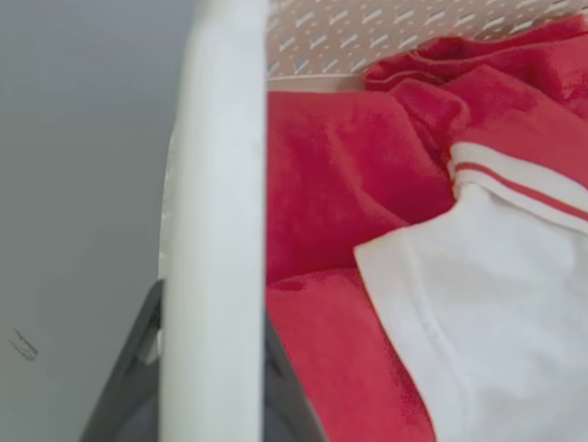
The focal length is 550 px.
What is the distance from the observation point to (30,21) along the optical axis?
1.084 ft

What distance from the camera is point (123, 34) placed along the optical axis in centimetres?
34.4

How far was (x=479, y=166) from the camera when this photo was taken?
0.576ft

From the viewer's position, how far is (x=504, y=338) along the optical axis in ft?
0.581

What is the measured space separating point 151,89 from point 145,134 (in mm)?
30

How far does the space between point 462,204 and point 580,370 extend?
0.215ft

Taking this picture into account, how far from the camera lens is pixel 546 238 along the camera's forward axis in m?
0.177

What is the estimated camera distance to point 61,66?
330 mm

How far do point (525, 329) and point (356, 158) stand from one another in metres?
0.073

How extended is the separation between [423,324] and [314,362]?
3.6 centimetres

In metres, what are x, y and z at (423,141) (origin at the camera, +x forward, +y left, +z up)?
(0.188, -0.040, 0.025)

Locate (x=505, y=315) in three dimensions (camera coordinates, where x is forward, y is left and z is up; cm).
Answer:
(17.7, -6.2, -2.9)

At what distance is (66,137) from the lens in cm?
32.3

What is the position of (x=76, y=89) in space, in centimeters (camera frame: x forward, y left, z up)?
(33.1, 13.6, 8.4)

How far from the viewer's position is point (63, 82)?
1.080 feet

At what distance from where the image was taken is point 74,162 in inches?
12.66
